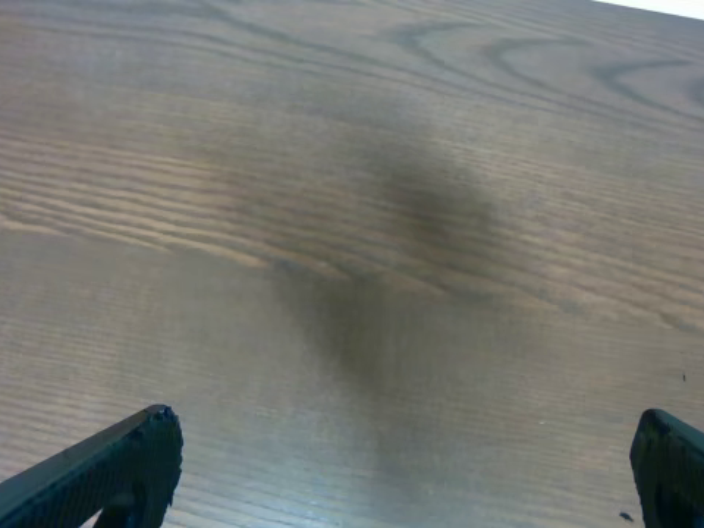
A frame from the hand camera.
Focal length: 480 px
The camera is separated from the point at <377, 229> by 15 inches.
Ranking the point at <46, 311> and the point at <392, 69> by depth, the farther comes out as the point at <392, 69>.
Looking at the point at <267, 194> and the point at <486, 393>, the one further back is the point at <267, 194>.
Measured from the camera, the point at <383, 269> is 14 inches away.
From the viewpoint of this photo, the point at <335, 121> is 16 inches away.
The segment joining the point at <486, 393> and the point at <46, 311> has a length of 12 inches.
